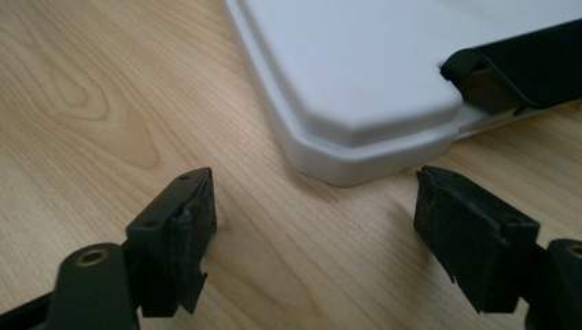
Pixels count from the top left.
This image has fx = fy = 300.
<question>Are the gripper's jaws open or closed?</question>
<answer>The gripper's jaws are open.</answer>
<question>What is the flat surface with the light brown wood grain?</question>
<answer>A tabletop</answer>
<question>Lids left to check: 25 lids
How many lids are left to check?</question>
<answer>There are 25 lids left to check.</answer>
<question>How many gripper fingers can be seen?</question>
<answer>Two</answer>
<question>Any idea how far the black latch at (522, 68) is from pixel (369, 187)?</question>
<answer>59mm</answer>
